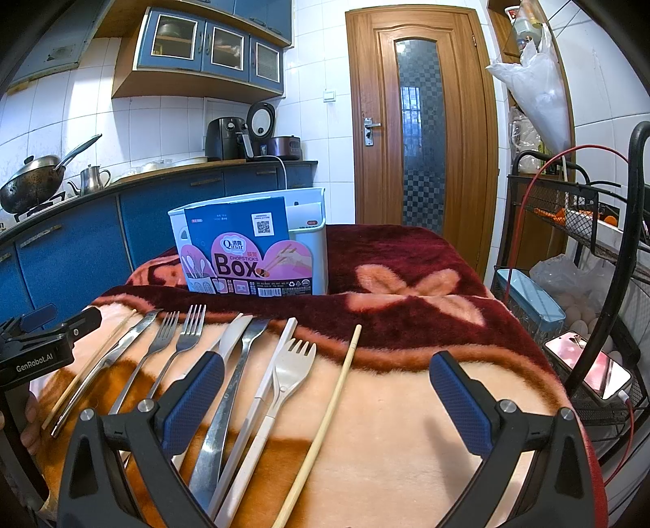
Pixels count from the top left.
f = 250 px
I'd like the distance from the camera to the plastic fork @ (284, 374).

About 16.1 cm.

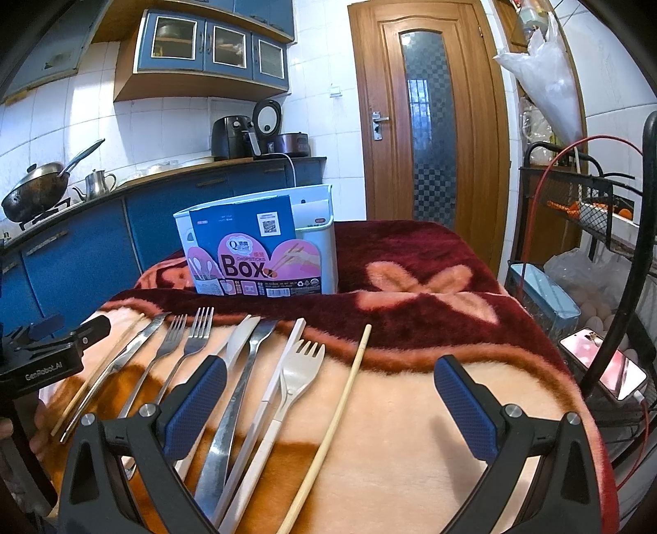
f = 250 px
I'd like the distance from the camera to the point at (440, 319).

About 20.8 cm.

